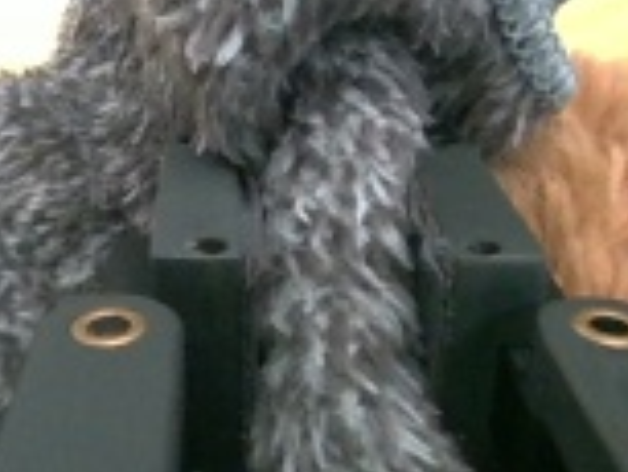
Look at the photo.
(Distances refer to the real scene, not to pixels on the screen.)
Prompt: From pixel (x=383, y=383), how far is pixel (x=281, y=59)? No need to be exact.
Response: I'd say 4 centimetres.

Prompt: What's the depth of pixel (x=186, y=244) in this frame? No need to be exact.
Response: It's roughly 8 centimetres from the lens.

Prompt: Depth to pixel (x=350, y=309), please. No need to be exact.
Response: I'd estimate 9 centimetres.

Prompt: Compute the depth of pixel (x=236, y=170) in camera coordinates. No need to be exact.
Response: 10 centimetres.

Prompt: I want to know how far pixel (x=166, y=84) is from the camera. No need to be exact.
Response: Its depth is about 10 centimetres.

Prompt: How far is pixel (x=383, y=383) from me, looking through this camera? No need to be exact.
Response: Close to 8 centimetres.

